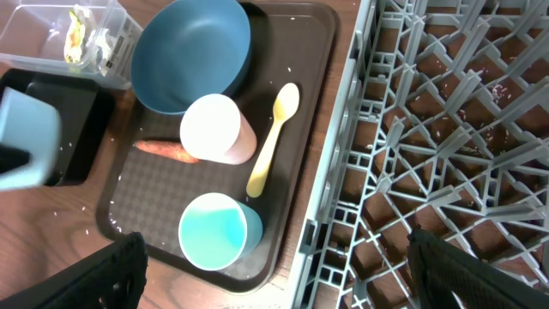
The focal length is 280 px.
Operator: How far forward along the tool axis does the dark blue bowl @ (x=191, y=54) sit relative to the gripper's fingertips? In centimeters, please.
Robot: ~41.2 cm
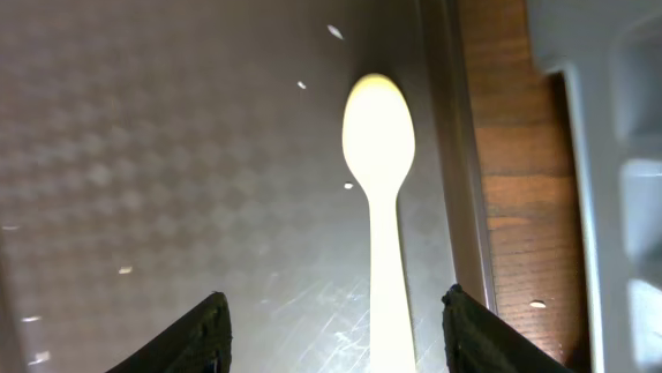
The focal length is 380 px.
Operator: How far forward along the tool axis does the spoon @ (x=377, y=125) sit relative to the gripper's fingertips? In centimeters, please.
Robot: ~10.2 cm
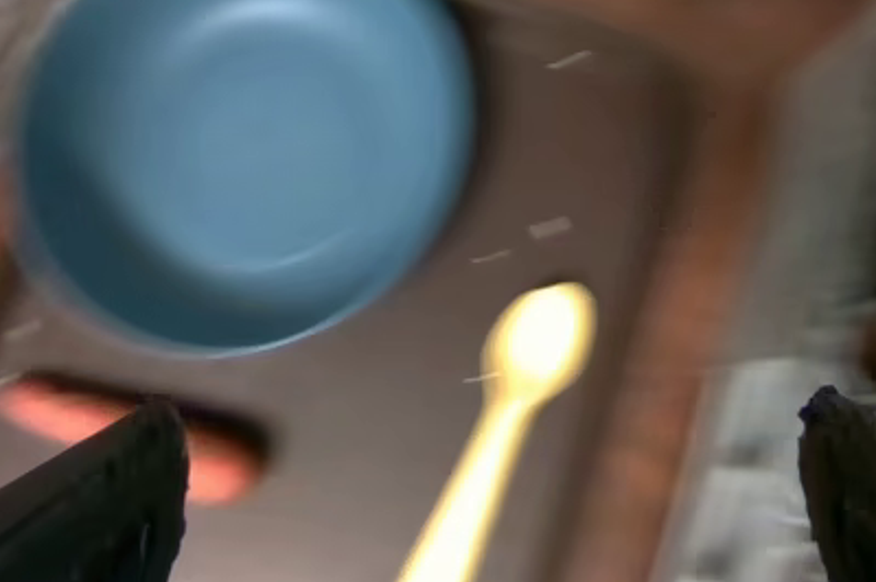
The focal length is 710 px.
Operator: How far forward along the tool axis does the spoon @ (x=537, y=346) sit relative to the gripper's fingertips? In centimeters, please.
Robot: ~19.4 cm
